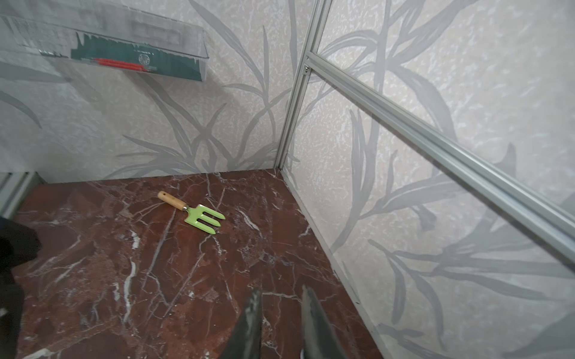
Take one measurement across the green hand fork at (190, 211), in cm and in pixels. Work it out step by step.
Real size: about 18.9 cm
Edges: (157, 196), (220, 225)
Size in the image = sqrt((220 - 157)^2 + (225 - 196)^2) = 69 px
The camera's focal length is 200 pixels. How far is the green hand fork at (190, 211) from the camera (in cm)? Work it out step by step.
Depth = focal length * real size / size in the image = 200 * 18.9 / 69 = 54.8 cm
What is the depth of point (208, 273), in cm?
47.0
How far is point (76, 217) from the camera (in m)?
0.484
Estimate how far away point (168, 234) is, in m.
0.510
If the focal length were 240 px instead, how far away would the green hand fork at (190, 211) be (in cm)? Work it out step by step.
Depth = focal length * real size / size in the image = 240 * 18.9 / 69 = 65.7 cm
